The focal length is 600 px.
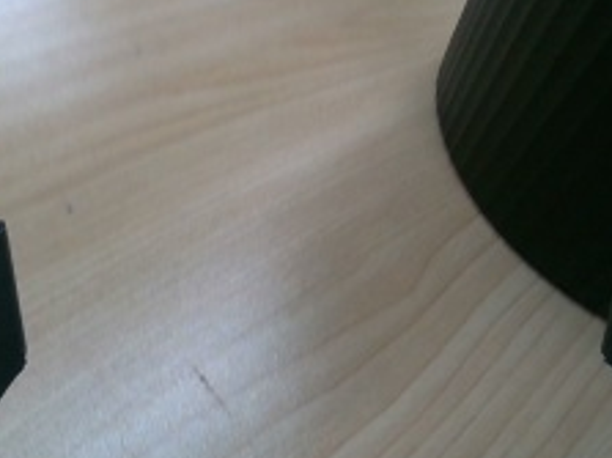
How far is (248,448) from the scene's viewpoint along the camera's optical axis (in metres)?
0.16

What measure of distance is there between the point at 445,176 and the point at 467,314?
0.06 m

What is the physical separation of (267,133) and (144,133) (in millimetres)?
45

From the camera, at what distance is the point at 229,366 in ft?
0.56

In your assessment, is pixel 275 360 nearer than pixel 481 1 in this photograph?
Yes

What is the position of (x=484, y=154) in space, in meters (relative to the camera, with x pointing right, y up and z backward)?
(0.063, 0.026, -0.216)

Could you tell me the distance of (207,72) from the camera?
235 millimetres

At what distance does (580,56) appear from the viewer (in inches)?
6.75

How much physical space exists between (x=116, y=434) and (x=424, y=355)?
0.09 metres

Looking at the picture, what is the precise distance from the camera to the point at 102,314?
0.17 meters

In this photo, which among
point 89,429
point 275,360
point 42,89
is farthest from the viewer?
point 42,89

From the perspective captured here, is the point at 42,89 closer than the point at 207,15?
Yes

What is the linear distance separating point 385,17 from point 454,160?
0.282ft

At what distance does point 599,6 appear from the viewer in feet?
0.53

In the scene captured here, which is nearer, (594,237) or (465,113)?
(594,237)

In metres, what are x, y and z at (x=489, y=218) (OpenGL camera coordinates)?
(0.067, 0.004, -0.221)

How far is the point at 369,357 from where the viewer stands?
181 millimetres

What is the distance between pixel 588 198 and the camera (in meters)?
0.18

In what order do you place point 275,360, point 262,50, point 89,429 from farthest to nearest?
point 262,50
point 275,360
point 89,429

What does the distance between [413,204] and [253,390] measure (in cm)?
9.2

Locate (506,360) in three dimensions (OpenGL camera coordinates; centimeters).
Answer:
(6.4, -4.2, -19.1)

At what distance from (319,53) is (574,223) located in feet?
0.41

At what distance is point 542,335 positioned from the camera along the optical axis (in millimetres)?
199
